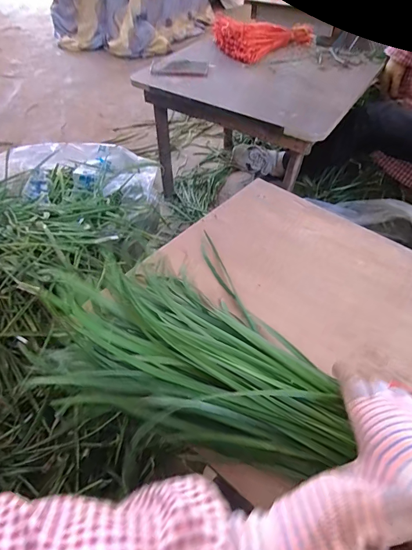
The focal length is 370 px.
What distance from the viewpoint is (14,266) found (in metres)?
0.734

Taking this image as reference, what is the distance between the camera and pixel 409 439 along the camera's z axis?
0.919 ft

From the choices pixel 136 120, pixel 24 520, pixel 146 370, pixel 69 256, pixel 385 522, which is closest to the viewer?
pixel 385 522

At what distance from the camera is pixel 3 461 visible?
676 millimetres

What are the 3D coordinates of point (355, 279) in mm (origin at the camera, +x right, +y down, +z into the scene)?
(237, 8, 588)

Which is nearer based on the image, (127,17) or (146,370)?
(146,370)

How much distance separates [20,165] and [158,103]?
1.476ft

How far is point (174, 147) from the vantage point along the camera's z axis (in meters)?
1.668

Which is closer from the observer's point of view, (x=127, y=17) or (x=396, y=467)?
(x=396, y=467)

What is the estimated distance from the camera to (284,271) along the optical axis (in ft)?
1.996

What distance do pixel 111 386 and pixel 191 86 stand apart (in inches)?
37.28

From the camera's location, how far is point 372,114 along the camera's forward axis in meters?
1.042

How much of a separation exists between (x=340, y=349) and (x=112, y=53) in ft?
8.778

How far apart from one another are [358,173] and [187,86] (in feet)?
2.146

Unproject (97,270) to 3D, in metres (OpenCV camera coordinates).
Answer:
(-0.238, -0.011, 0.809)

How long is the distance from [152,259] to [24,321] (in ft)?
1.085

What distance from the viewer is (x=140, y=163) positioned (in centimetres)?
98.0

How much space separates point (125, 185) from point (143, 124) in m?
1.081

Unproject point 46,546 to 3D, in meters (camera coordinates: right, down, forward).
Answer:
(-0.093, 0.159, 0.217)

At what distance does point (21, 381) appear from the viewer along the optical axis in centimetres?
71.0

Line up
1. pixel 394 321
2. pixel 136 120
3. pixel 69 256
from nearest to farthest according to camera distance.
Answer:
1. pixel 394 321
2. pixel 69 256
3. pixel 136 120

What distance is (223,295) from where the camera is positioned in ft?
1.850

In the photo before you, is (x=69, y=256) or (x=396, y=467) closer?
(x=396, y=467)
